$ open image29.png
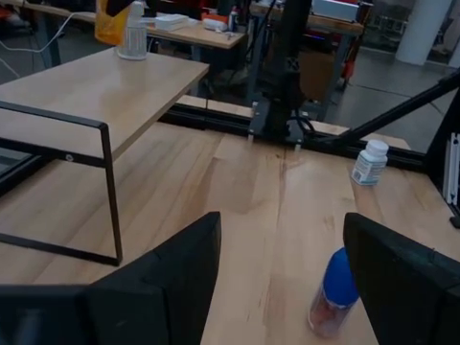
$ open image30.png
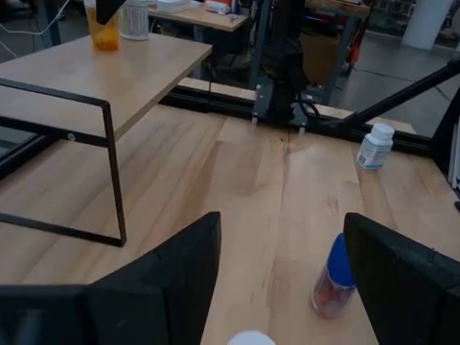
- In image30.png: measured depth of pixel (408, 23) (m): 4.66
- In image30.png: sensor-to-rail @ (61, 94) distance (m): 0.29
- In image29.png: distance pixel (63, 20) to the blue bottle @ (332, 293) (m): 3.05
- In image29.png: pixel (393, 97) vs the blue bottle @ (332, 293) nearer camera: blue bottle @ (332, 293)
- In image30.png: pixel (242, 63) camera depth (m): 3.29
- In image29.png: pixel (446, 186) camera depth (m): 0.59
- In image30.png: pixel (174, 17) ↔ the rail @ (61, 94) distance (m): 2.01
